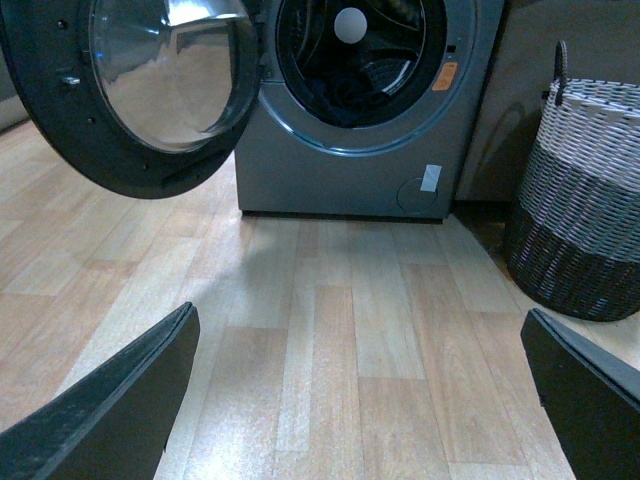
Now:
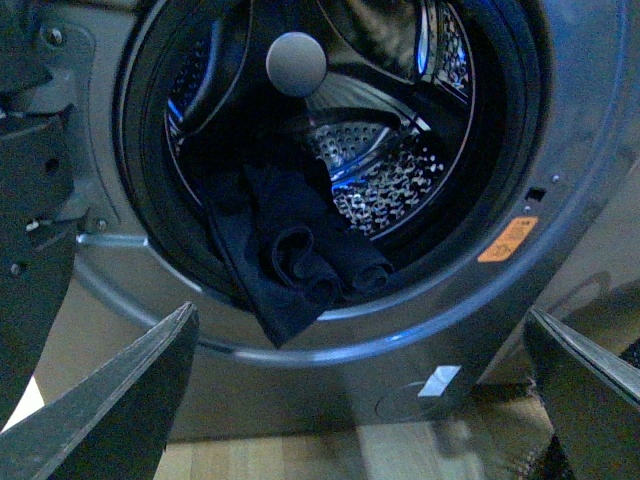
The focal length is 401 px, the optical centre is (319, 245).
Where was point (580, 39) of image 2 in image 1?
out of view
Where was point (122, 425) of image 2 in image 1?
on the gripper
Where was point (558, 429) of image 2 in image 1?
on the gripper
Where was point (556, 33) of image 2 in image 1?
out of view
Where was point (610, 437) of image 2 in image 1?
on the gripper
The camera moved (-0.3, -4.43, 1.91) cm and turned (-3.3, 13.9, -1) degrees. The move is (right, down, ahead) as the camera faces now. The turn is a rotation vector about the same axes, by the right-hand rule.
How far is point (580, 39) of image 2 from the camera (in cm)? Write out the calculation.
Match in image 1: out of view, so can't triangulate
Estimated depth ~ 31.5 cm
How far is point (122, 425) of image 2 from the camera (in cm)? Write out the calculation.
Match in image 1: it moves with the camera, so can't triangulate
Estimated depth ~ 6.9 cm
